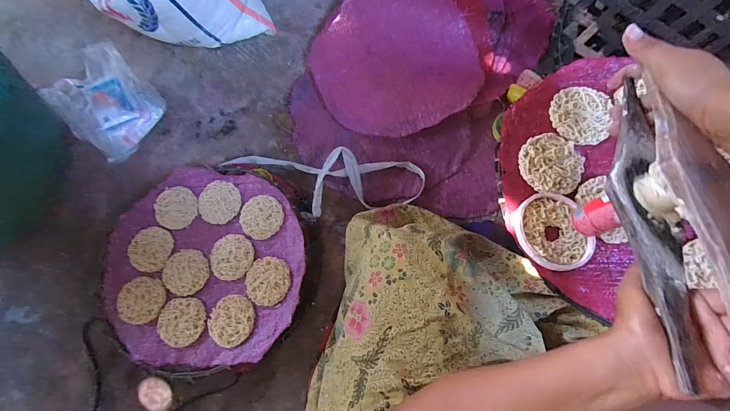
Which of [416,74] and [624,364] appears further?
[416,74]

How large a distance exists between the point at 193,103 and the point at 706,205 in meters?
0.79

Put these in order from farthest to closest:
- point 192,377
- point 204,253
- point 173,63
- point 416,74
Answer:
point 173,63, point 416,74, point 204,253, point 192,377

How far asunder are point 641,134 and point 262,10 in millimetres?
731

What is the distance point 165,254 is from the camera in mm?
562

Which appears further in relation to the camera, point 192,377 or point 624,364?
point 192,377

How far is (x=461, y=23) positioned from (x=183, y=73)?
60.2 cm

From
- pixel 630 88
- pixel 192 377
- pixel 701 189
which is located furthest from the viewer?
pixel 192 377

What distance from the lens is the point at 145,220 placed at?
1.915ft

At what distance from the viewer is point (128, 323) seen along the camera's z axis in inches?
20.83

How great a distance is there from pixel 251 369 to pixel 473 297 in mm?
387

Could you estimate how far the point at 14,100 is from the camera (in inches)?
20.07

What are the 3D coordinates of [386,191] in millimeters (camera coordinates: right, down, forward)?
(41, -26, 608)

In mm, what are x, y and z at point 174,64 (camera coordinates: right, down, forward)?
(-421, -312, 712)

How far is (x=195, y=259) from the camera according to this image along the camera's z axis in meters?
0.56

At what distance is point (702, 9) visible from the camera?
46.6 cm

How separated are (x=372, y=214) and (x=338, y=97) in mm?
263

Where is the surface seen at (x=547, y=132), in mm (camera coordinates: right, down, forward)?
(230, -91, 405)

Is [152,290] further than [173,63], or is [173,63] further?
[173,63]

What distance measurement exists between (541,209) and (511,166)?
6.2cm

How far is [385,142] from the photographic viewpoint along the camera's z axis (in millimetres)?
636

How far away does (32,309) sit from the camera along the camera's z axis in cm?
59.5

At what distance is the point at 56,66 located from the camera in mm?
703
